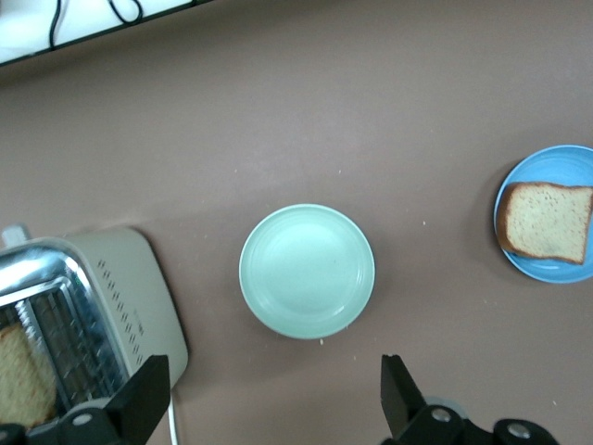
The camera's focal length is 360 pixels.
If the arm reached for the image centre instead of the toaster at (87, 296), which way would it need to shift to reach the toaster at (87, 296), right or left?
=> left
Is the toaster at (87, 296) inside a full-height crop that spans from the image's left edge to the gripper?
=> yes
